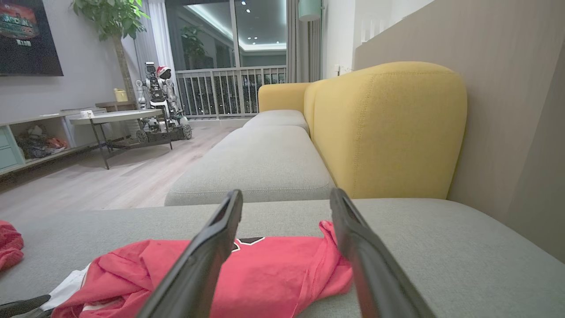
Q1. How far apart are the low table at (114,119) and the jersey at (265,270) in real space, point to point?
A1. 229.3cm

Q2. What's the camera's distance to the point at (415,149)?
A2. 57.9cm

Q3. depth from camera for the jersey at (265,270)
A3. 25.7cm

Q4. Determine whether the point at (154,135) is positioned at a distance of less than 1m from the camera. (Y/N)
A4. N

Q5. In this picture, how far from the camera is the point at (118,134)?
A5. 304.3cm

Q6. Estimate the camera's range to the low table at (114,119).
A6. 190.0cm

